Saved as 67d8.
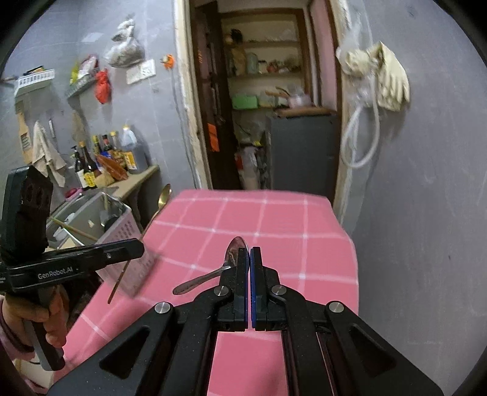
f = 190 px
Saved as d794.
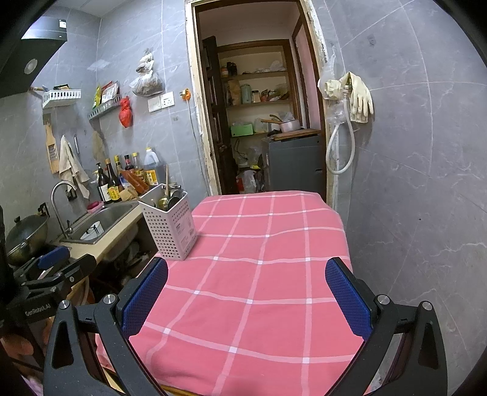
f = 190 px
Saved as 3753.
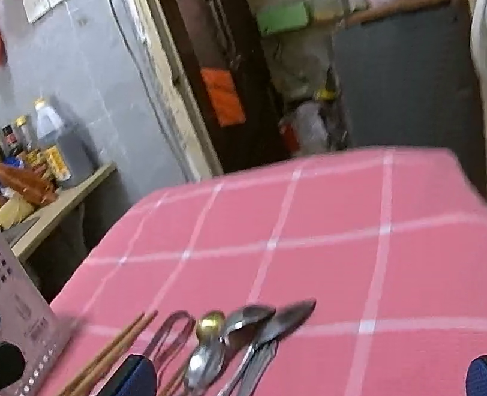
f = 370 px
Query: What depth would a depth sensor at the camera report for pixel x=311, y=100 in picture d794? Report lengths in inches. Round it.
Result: 63 in
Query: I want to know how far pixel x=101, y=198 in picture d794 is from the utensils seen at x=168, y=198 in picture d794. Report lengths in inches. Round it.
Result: 34 in
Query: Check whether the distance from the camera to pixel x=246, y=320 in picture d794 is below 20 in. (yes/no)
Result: yes
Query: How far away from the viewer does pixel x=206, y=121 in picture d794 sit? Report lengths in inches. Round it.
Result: 38 in
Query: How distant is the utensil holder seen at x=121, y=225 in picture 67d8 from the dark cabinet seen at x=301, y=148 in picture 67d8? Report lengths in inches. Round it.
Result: 44 in
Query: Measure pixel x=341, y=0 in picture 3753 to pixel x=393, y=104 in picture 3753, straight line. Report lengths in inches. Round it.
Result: 38 in
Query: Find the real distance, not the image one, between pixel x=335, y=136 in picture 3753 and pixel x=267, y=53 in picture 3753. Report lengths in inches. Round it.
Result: 26 in
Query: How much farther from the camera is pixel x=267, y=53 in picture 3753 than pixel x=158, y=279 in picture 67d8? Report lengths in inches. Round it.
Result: 66 in
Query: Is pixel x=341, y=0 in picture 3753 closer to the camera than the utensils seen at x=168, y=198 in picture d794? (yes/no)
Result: no
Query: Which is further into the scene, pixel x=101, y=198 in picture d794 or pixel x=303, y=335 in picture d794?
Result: pixel x=101, y=198 in picture d794
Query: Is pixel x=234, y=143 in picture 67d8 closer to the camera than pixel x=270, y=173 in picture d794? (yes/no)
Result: no
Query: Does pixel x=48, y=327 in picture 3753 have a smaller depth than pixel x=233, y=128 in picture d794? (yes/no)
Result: yes
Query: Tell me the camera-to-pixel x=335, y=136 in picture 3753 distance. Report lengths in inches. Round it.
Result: 69 in
